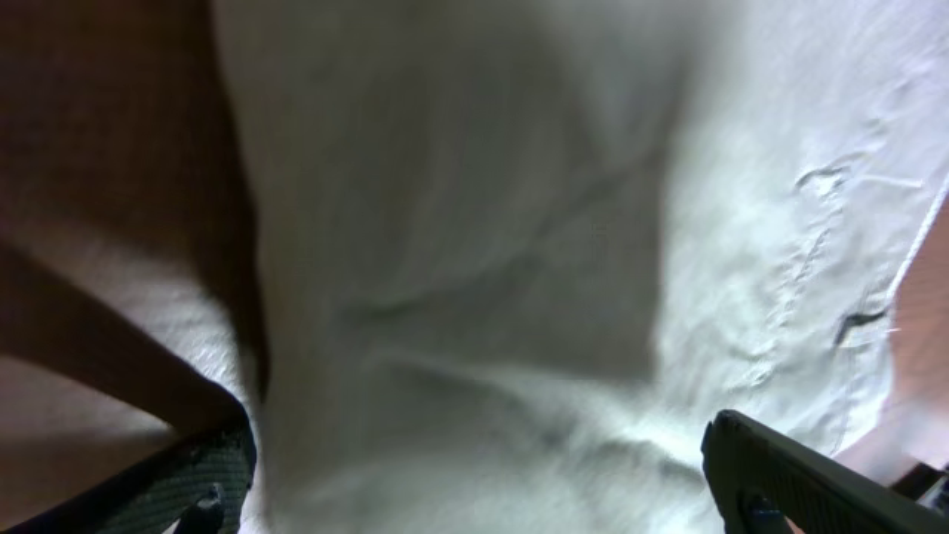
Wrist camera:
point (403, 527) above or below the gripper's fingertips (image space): below
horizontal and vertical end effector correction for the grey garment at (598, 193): 0.032 m to the right; 0.035 m up
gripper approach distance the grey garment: 0.050 m
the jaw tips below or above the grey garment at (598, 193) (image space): below
